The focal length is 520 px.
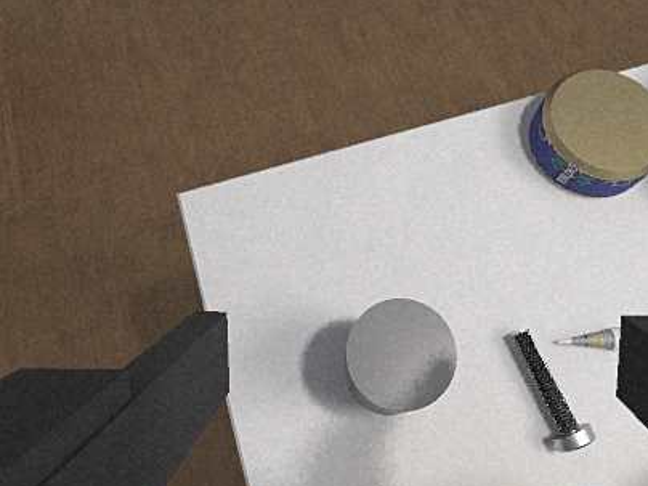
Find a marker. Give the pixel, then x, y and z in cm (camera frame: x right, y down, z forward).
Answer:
(610, 336), at (17.1, 5.5, 29.7)

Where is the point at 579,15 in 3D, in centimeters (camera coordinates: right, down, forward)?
(74.3, -66.2, 142.6)

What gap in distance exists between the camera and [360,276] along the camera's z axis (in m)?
0.327

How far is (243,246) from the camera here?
33.6 cm

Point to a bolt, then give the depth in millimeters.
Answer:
(554, 401), 284 millimeters

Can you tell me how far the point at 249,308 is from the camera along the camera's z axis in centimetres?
32.3

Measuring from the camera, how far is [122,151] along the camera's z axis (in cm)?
131.8

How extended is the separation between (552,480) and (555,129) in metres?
0.209

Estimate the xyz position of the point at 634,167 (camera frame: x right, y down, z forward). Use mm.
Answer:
(194, -47, 307)

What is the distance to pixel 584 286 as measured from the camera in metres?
0.319

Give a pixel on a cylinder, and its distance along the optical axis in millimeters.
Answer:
(400, 356), 236 millimeters

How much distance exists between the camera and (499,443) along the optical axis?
11.49 inches

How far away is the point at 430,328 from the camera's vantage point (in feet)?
0.785

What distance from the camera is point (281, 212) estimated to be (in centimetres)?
34.3

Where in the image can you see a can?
(599,133)

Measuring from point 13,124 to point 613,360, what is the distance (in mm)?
1451
